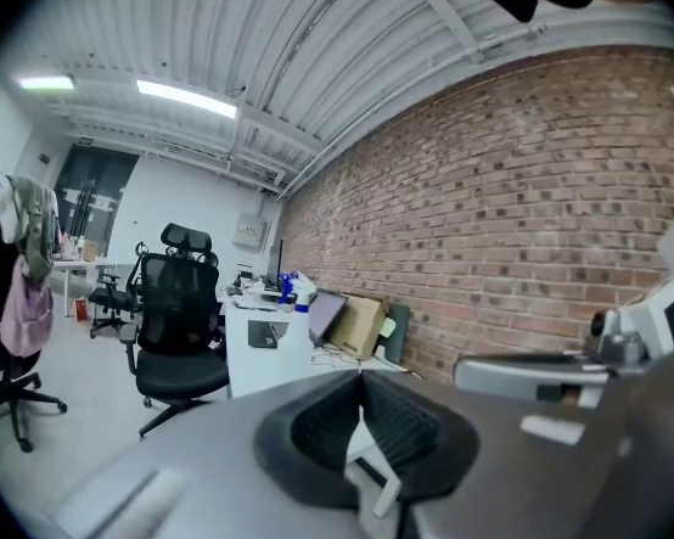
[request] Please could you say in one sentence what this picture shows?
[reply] It shows a wide-angle view of an office-like room with a brick wall, furniture and assorted items, with part of a dark gripper in the foreground.
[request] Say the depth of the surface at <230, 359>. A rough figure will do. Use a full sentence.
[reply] The camera sees the surface at <230, 359> at a depth of 49 cm.
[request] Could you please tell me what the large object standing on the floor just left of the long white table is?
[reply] It is a black office chair with a mesh back and a headrest.
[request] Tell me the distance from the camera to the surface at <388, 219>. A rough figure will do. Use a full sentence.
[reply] From the lens, the surface at <388, 219> is about 105 cm away.
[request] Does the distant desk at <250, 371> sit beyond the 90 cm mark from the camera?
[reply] No.
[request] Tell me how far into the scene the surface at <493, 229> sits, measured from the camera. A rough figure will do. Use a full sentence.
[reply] By my estimate, the surface at <493, 229> is 56 cm from the camera.
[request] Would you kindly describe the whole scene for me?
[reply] This is an indoor workspace seen through a wide-angle lens, with a brick wall on the right and a white corrugated ceiling with bright lights above. Office furniture stands on the left and in the middle, including a white table holding a laptop, a spray bottle and a cardboard box. Dark gripper parts fill the bottom of the view, and clothes hang at the left edge.
